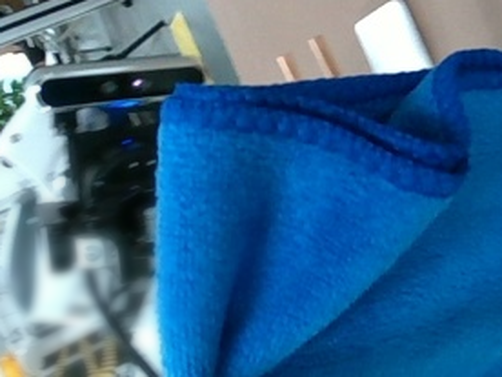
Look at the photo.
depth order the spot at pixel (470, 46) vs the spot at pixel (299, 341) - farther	spot at pixel (470, 46)
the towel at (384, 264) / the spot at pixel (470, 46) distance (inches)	25.3
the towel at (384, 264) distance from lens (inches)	5.9
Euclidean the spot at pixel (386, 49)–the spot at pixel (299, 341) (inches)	30.0
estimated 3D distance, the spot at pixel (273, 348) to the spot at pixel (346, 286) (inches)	0.8
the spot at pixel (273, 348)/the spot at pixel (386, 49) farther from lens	spot at pixel (386, 49)
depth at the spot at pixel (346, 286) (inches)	5.9
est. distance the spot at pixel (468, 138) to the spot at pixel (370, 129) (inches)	0.8
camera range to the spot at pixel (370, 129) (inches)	5.6
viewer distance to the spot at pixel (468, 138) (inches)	5.7
